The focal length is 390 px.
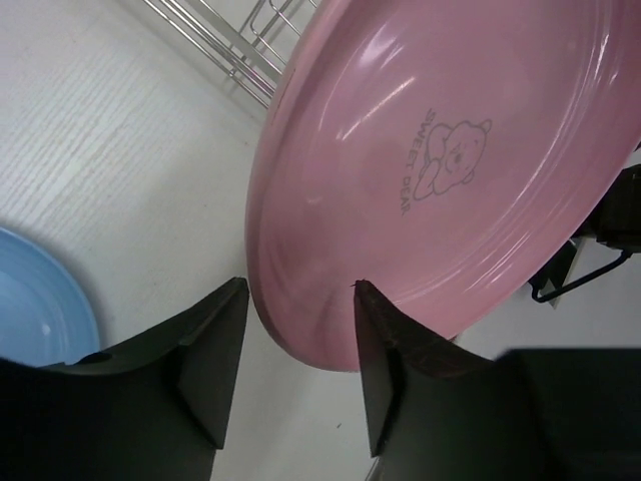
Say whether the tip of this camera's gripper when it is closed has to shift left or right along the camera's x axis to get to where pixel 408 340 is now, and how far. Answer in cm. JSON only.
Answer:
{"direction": "right", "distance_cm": 2.6}

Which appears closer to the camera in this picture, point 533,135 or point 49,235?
point 533,135

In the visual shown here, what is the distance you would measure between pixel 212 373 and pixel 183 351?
0.97 inches

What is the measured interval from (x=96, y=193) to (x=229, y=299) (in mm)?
231

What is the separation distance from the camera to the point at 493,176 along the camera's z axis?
18.2cm

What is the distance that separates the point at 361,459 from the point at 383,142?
380 millimetres

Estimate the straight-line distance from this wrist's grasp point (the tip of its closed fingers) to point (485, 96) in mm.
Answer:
103

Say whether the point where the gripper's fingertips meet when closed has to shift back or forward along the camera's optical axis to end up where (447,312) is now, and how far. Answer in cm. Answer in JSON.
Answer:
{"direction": "forward", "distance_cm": 5.6}

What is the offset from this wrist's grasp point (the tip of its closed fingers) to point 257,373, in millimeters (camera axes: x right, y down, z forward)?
(-45, 101, 209)

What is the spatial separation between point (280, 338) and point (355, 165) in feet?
0.213

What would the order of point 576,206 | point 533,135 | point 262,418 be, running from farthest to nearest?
point 262,418
point 576,206
point 533,135

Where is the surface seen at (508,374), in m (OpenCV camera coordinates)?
(0.018, 0.012, 0.036)

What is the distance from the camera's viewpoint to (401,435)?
6.6cm

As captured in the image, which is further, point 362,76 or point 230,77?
point 230,77

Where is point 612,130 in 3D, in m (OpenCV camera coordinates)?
(0.140, -0.053, 0.181)

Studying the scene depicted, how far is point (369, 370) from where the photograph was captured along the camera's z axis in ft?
0.347

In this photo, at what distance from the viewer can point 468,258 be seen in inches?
8.06

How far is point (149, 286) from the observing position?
316 millimetres

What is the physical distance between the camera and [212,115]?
1.085ft

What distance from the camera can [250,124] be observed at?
34.4 cm

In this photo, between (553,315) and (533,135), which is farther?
(553,315)

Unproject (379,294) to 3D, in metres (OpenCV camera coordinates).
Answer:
(0.021, 0.016, 0.123)

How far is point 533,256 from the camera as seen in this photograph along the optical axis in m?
0.211

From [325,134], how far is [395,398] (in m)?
0.079

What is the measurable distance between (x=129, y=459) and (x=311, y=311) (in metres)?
0.092

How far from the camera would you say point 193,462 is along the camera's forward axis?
8.9 cm

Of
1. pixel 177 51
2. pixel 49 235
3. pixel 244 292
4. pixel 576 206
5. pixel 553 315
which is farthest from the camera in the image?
pixel 553 315
